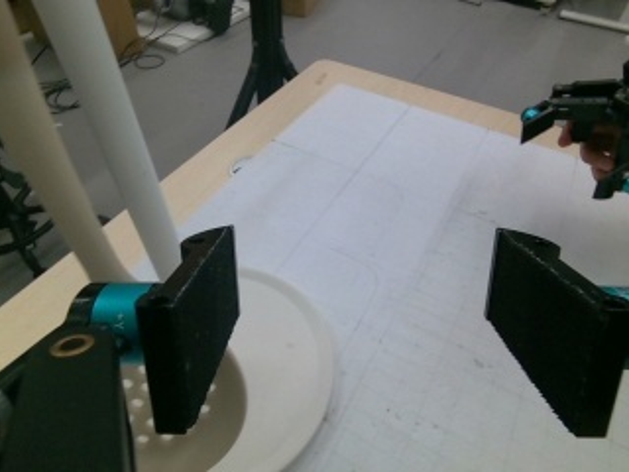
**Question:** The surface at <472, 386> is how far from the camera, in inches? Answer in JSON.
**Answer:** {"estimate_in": 14.3}

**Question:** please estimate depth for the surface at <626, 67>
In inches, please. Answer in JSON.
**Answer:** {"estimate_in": 14.8}

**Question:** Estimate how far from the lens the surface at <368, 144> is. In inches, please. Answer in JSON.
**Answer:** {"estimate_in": 23.9}

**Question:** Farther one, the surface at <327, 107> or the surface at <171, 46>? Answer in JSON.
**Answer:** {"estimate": "surface at <171, 46>"}

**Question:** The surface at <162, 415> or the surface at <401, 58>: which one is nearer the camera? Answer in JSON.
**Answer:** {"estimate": "surface at <162, 415>"}

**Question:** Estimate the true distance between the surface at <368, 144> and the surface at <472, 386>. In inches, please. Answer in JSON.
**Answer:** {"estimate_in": 14.2}

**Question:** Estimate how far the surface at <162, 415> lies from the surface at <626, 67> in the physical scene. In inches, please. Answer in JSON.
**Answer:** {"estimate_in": 18.4}

